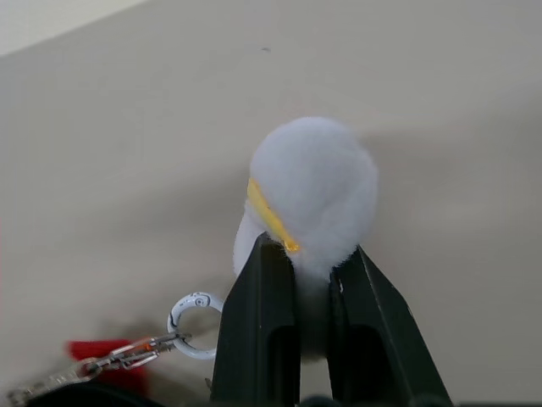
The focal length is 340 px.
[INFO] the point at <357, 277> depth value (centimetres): 7
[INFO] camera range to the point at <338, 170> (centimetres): 7
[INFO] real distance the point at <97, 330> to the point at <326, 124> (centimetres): 11
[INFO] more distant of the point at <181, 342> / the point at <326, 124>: point at <181, 342>
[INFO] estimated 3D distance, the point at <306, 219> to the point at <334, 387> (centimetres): 4
